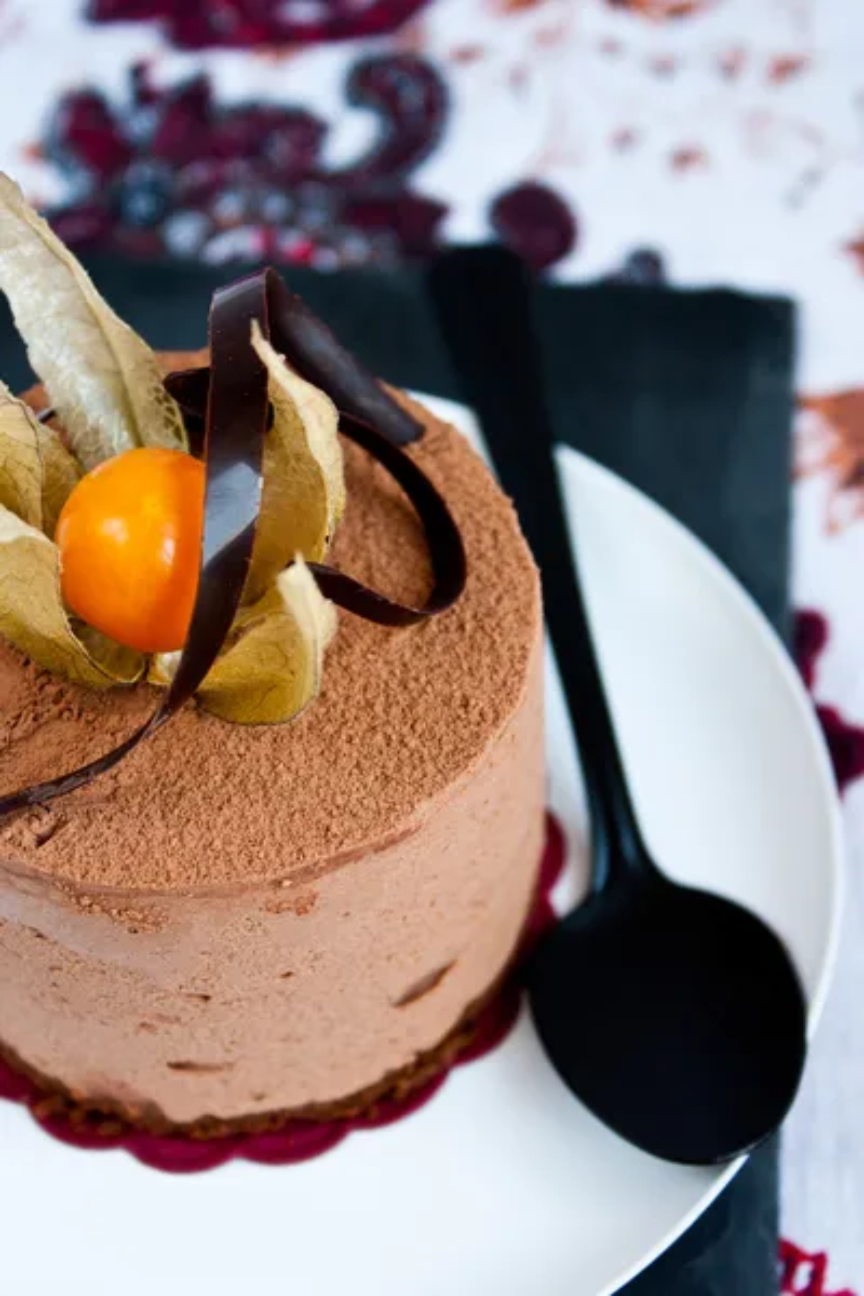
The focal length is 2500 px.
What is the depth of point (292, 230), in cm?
38.5
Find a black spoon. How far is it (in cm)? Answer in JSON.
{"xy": [638, 936], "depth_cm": 28.5}
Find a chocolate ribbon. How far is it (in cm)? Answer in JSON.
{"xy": [363, 430], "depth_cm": 25.7}
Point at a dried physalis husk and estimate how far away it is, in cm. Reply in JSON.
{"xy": [294, 474], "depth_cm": 24.1}
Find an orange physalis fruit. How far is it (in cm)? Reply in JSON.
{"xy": [135, 547], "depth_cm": 23.5}
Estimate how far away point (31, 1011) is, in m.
0.262
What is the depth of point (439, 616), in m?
0.256
